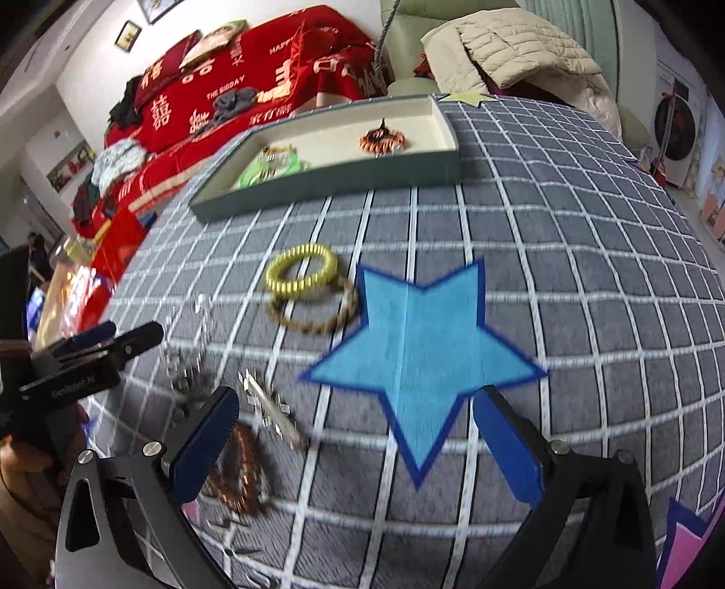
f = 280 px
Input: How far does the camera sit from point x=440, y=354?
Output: 5.7 in
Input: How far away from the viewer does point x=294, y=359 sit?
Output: 6.5 in
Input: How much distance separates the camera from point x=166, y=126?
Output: 53.8 in
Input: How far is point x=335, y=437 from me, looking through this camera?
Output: 5.2 in
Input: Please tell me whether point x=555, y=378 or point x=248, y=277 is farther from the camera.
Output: point x=248, y=277
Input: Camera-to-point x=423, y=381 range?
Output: 5.5 in
